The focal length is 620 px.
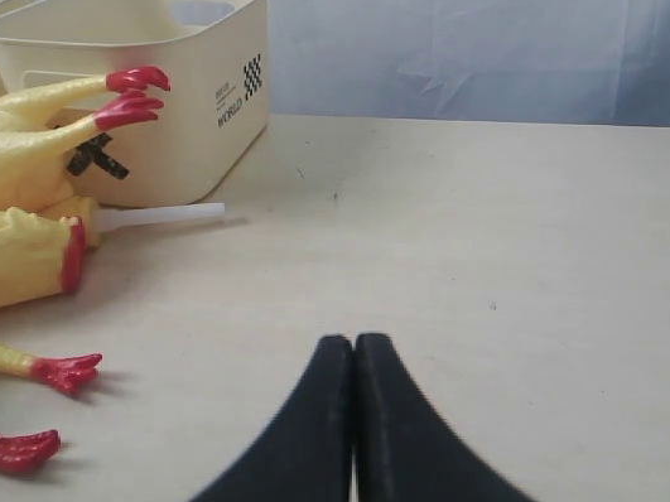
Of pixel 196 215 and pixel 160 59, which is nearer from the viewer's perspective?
pixel 160 59

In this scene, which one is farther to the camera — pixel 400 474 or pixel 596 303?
pixel 596 303

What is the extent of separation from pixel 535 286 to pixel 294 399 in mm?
363

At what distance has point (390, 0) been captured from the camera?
712mm

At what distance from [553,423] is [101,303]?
0.29m

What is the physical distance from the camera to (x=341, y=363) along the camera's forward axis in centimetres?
10.3

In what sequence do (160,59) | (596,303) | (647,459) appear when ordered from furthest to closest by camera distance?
(160,59), (596,303), (647,459)

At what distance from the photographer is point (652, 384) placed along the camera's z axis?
0.35m

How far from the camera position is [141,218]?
19.13 inches

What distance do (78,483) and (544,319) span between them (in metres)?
0.28

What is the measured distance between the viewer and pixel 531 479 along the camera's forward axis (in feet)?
1.01

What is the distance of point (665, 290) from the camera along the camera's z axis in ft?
1.37

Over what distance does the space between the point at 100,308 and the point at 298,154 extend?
25.4cm

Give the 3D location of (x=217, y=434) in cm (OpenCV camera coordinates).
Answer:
(-6.1, 9.5, 33.5)

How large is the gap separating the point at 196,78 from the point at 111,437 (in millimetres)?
267

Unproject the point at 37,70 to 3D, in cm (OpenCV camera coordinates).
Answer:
(-21.7, -13.2, 45.7)

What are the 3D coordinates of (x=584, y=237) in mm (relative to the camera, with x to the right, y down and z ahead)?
(191, -10, 472)

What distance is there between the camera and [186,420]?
0.34m

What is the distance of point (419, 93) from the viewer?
77.2cm

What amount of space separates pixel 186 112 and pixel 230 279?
0.452ft

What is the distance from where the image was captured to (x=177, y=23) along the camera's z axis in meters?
0.66

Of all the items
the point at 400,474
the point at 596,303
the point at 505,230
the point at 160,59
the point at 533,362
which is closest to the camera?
the point at 400,474

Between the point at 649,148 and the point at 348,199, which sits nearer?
the point at 348,199
